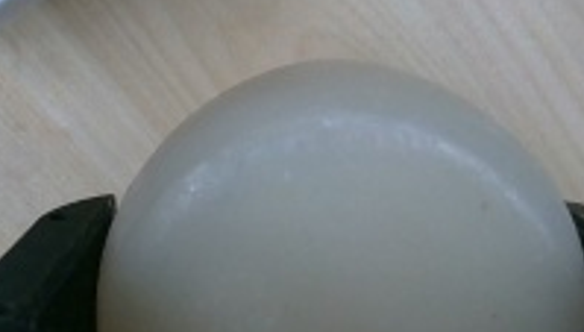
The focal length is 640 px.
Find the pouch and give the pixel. No pouch in view, so I can't say.
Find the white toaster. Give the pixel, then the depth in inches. I don't see the white toaster anywhere in the frame.
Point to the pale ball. (344,295)
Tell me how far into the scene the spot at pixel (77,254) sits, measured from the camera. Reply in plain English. It's about 3.1 inches away.
